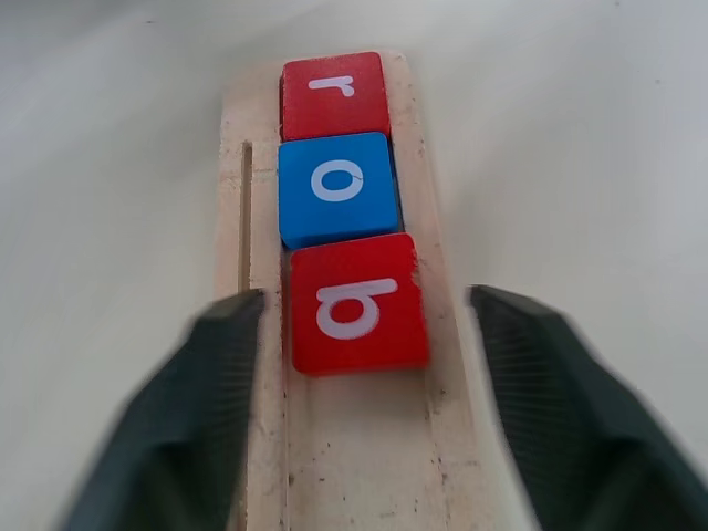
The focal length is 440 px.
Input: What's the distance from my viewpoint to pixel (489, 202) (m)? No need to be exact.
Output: The depth is 0.13 meters.
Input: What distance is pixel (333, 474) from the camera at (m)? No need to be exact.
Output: I'd estimate 0.10 meters.
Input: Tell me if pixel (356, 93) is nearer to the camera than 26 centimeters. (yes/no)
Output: Yes.
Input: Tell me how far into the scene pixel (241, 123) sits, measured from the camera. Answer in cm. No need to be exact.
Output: 14 centimeters or so.
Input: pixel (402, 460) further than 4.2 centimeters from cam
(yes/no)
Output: Yes.
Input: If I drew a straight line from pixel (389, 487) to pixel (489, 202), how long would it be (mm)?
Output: It comes to 81 millimeters.
